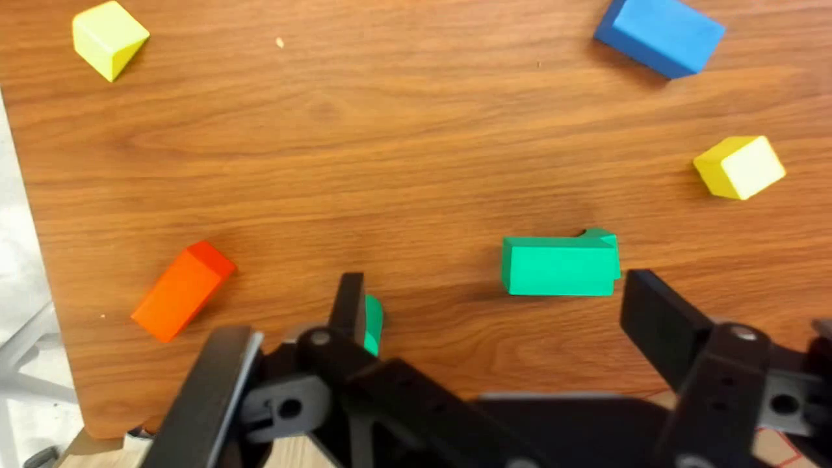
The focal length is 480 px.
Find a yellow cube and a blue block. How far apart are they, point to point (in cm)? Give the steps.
Yellow cube: at (739, 168), depth ≈ 30.8 cm
Blue block: at (663, 36), depth ≈ 28.9 cm
Offset in the image plane ≈ 9.7 cm
Depth offset = 30.8 - 28.9 = 1.9 cm
Straight-line distance = √(offset in the image plane² + depth offset²) = √(9.7² + 1.9²) = 9.9 cm
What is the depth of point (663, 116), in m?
0.330
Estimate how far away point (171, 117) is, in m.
0.325
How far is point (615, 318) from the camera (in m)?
0.365
